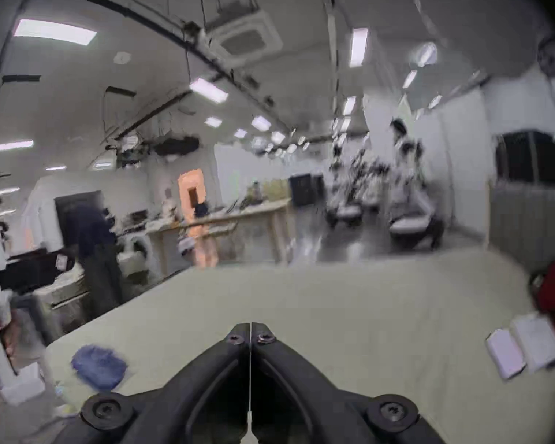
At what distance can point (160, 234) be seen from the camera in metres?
2.498

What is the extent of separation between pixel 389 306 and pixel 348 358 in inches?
11.22

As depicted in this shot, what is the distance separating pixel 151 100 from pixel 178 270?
19.804 ft

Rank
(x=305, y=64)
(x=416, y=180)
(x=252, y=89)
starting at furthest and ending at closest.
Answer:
1. (x=252, y=89)
2. (x=305, y=64)
3. (x=416, y=180)

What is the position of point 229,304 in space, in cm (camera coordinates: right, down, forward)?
(-20.5, 35.9, 83.6)

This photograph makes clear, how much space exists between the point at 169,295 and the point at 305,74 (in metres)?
8.209

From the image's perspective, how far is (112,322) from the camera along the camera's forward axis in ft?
2.284

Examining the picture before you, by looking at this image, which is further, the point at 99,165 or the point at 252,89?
the point at 252,89

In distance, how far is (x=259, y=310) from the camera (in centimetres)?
75.6

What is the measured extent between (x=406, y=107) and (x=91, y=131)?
9.018 metres

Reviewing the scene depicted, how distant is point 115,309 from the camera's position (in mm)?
836

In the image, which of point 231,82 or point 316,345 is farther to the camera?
point 231,82

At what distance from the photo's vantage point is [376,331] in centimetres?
52.0

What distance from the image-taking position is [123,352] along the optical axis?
0.491 metres

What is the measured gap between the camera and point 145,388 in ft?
1.160

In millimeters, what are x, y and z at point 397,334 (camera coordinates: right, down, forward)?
(356, 311, 480)

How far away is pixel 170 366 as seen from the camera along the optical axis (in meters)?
0.452

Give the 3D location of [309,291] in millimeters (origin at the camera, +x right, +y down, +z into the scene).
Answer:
(143, 297, 861)

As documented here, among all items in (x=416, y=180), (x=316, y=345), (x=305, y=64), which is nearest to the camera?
(x=316, y=345)

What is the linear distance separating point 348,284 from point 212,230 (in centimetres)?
288.1

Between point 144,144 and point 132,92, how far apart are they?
6.864ft

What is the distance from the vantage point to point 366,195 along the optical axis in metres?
4.769
